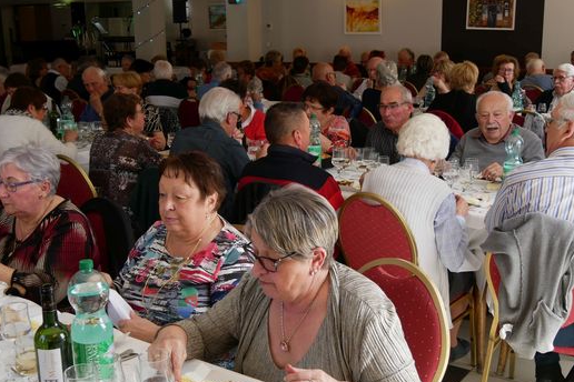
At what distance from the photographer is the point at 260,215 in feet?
6.15

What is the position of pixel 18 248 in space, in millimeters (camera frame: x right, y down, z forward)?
(-1128, 241, 3010)

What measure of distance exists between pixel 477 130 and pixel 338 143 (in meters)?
1.10

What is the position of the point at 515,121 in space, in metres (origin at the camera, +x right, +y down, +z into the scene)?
(1.96, -0.60, 6.06)

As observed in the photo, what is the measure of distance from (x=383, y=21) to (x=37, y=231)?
1130 centimetres

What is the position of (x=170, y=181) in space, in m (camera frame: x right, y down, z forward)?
(-0.43, -0.03, 2.63)

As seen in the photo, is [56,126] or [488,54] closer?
[56,126]

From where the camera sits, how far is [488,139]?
4700 mm

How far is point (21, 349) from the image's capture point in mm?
2083

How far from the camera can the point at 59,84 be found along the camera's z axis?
9895mm

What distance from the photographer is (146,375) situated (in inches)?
68.8

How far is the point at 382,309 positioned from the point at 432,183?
152 centimetres

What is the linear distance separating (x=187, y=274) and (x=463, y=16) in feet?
36.0

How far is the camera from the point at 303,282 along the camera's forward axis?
6.19 feet

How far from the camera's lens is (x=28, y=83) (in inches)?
307

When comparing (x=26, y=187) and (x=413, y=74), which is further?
(x=413, y=74)

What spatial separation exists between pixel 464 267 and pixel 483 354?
24.7 inches

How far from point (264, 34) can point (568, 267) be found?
1221 cm

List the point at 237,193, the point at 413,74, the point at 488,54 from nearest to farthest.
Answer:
the point at 237,193 < the point at 413,74 < the point at 488,54

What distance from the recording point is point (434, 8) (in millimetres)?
12717

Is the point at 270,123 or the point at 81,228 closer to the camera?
the point at 81,228

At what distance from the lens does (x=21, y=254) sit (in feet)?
9.77

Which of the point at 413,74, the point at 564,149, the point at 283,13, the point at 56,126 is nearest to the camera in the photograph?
the point at 564,149
